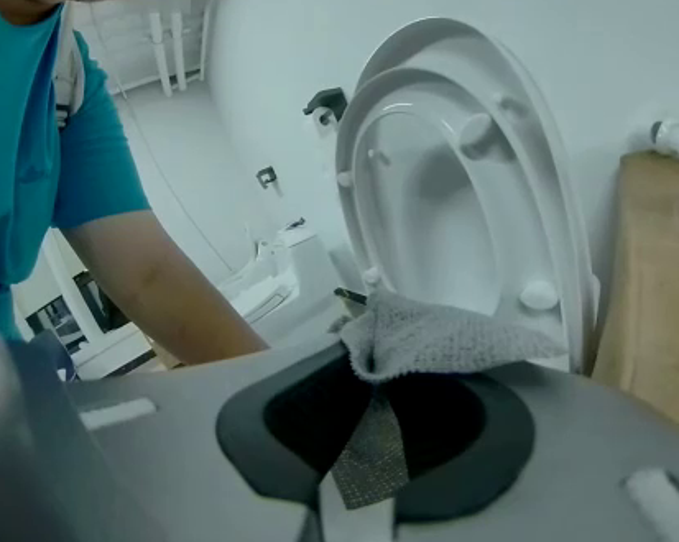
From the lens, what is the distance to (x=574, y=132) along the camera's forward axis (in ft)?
0.944

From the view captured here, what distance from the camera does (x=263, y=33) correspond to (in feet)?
3.021

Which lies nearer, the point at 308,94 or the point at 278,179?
the point at 308,94

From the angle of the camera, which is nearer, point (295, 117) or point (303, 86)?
point (303, 86)

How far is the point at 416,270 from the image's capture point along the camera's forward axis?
1.534 ft

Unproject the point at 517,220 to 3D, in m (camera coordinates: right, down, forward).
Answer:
(0.182, -0.045, 0.212)

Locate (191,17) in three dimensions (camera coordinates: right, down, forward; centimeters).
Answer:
(-158.0, -223.4, 147.3)

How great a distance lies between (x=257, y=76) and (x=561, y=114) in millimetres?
1595

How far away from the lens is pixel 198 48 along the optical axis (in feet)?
6.160

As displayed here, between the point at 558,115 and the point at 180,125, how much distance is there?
10.820 ft

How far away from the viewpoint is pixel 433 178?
0.351 m

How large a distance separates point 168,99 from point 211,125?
2.038 ft

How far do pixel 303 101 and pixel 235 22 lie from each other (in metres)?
0.967

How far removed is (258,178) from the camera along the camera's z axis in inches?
73.18

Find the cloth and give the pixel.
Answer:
(441,337)

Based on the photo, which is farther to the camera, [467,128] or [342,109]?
[342,109]

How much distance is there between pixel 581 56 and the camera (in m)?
0.194

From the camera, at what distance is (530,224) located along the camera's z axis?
20.2 cm
